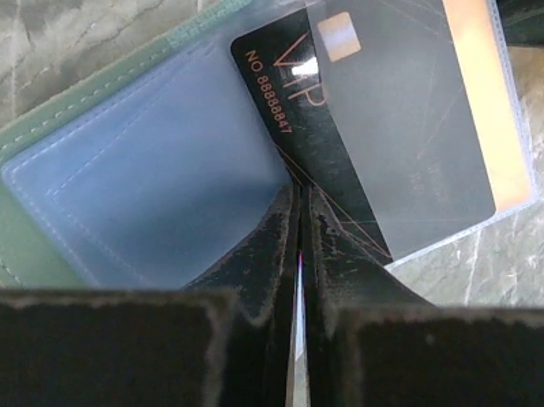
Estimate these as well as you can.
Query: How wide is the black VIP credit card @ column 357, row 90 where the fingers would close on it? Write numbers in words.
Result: fifty-four millimetres
